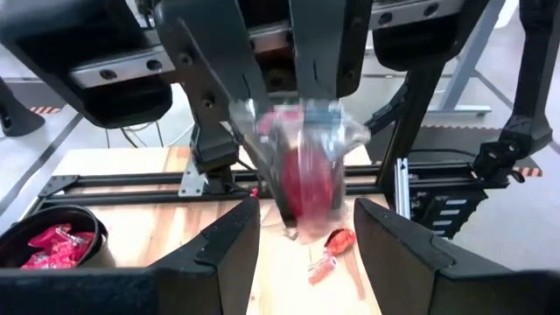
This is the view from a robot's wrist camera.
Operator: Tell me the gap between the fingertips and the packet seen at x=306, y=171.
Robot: approximately 1.5 in
